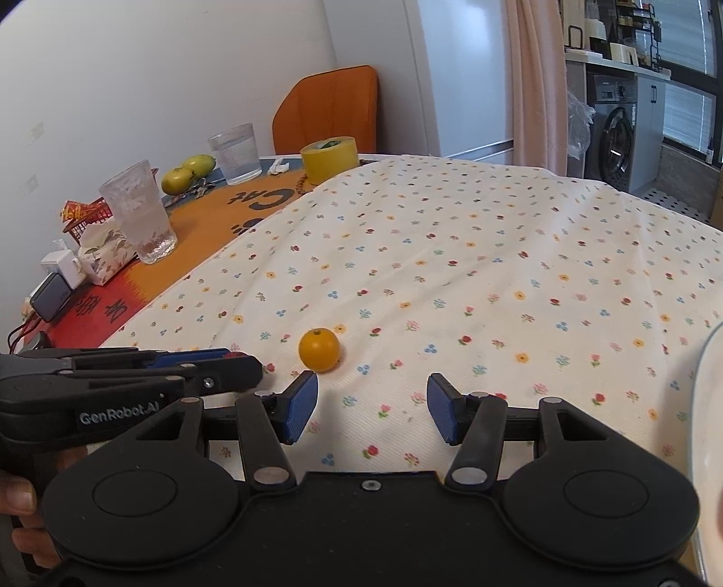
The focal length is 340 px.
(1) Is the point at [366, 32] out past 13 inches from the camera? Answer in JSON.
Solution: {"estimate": true}
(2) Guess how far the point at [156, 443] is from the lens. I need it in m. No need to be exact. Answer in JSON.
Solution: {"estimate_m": 0.06}
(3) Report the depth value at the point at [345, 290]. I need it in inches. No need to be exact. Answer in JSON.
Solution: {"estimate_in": 10}
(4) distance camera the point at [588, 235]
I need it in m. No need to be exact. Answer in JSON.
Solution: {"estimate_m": 0.26}
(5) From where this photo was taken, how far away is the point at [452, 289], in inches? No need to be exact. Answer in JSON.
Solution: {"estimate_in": 9}
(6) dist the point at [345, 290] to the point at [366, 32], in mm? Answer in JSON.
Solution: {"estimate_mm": 985}
